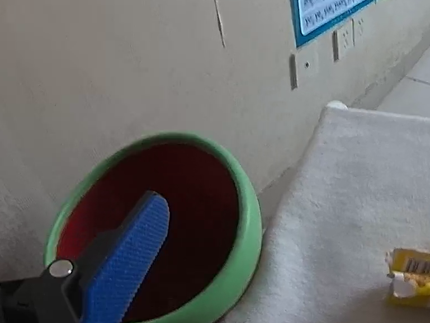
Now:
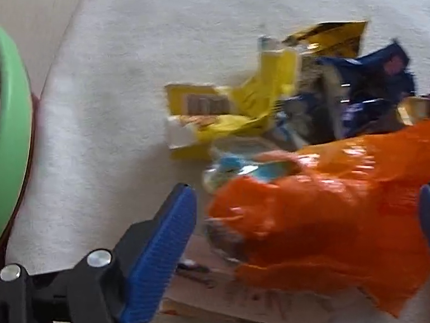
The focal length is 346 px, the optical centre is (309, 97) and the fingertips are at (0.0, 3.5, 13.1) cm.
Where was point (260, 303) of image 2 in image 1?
out of view
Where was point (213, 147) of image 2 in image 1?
[427, 299]
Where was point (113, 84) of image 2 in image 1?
[335, 233]
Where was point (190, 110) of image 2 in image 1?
[408, 269]
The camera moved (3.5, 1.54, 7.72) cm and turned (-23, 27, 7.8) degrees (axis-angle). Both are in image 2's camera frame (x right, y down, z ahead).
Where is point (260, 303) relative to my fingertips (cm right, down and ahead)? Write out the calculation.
In image 1: out of view, so can't triangulate
Depth ≈ 14.6 cm
Right of the camera ≈ -2.4 cm
Down from the camera ≈ 10.1 cm
From the fingertips = (right, down, depth) − fingertips = (-2.4, 10.1, 14.6) − (0.0, 3.5, 13.1) = (-2.4, 6.6, 1.5) cm
Between the fingers? no
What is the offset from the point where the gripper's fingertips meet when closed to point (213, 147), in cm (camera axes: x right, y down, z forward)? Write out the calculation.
In image 1: (427, 299)
Lens distortion: too large to triangulate
Depth ≈ 17.8 cm
Right of the camera ≈ -5.1 cm
Down from the camera ≈ 2.7 cm
From the fingertips = (right, down, depth) − fingertips = (-5.1, 2.7, 17.8) − (0.0, 3.5, 13.1) = (-5.1, -0.8, 4.7) cm
Between the fingers? no
